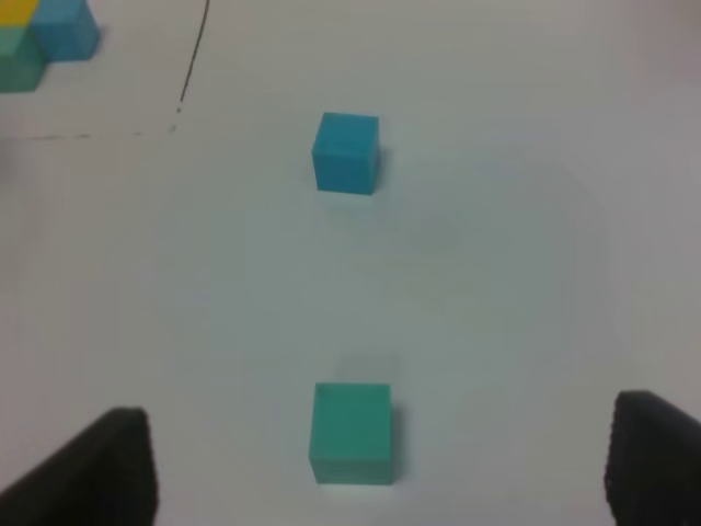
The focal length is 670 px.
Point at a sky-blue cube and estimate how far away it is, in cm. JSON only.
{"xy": [347, 151], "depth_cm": 42.6}
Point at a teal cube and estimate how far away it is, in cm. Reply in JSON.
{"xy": [351, 433], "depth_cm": 31.3}
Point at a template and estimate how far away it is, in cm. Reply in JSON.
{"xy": [44, 37], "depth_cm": 52.5}
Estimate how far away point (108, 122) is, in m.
0.499
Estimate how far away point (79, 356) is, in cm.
37.8
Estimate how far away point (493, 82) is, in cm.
52.9
